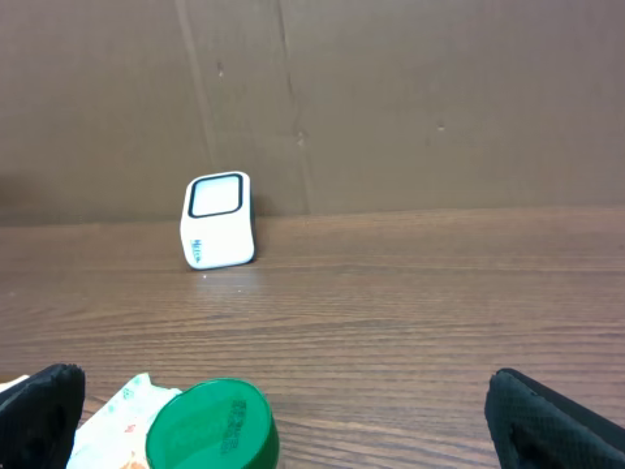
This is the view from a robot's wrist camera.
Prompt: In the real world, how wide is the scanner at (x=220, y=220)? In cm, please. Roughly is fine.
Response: Approx. 9 cm.

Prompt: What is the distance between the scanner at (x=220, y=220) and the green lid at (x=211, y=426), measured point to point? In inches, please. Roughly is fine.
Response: Approx. 13 in.

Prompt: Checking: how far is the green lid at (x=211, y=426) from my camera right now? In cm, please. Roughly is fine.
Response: Approx. 21 cm.

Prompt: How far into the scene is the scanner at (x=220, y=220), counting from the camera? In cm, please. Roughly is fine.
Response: Approx. 52 cm.

